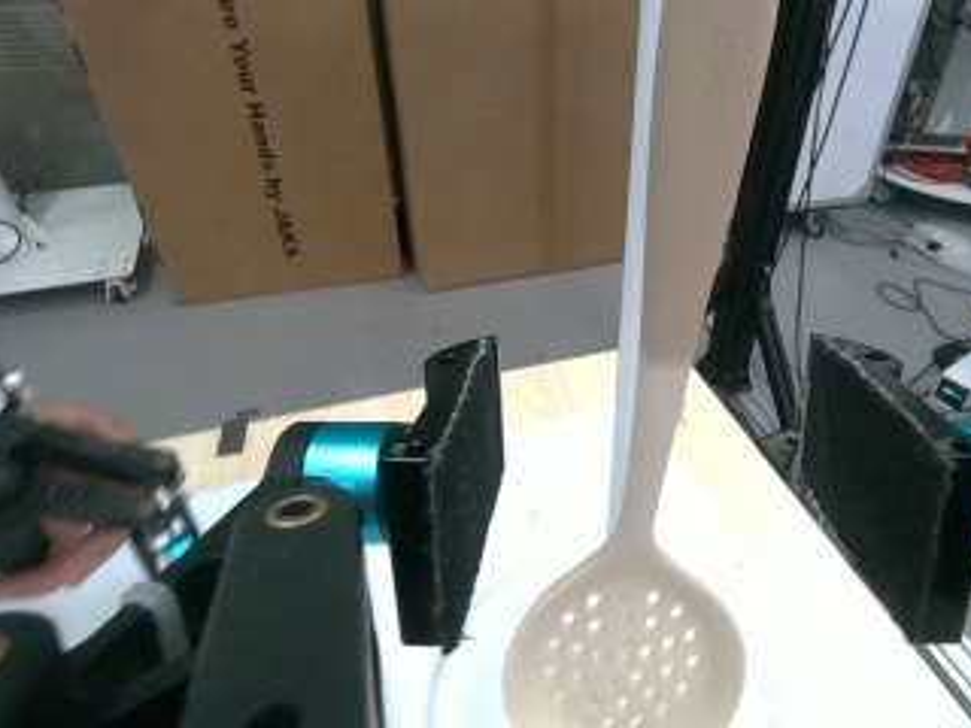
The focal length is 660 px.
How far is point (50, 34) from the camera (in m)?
2.094
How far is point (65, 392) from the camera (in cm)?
157.9
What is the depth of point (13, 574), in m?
0.302
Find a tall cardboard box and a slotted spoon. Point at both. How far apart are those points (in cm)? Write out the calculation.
Tall cardboard box: pixel (235, 86), depth ≈ 154.7 cm
Slotted spoon: pixel (623, 659), depth ≈ 28.4 cm
Offset across the image ≈ 115.0 cm
Depth offset = 154.7 − 28.4 = 126.3 cm
Straight-line distance = √(offset across the image² + depth offset²) = √(115.0² + 126.3²) = 170.8 cm
